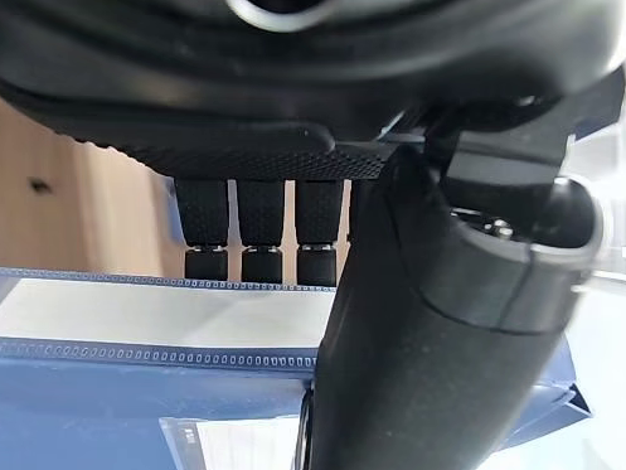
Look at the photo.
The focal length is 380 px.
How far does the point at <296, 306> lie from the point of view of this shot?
11.8 centimeters.
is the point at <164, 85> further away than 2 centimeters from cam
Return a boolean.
True
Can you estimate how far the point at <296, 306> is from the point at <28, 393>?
8.3 centimeters.
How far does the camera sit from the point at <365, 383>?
7.5 centimeters.
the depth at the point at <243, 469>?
13.0 centimeters.
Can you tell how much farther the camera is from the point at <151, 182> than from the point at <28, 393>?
41.9 centimeters.
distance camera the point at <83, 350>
10.2 centimeters.
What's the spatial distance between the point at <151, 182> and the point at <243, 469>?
47.0 centimeters.
